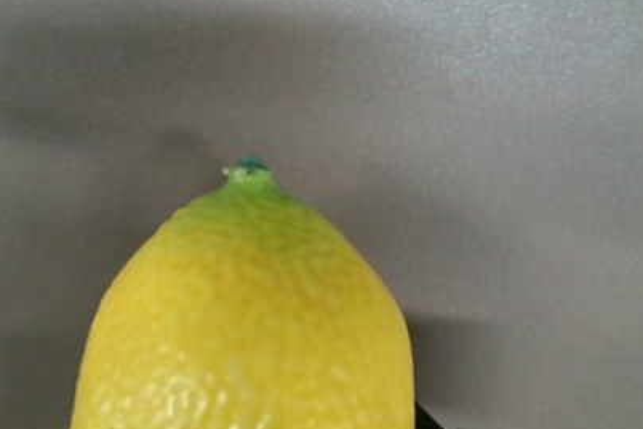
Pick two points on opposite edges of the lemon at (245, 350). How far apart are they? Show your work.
Real size ~ 5.5 cm
Opposite edges: (85, 350), (410, 350)
Apparent size = 410 - 85 = 325 px
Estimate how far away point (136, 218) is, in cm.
15.7
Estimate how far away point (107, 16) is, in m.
0.147
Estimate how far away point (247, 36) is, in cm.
14.7
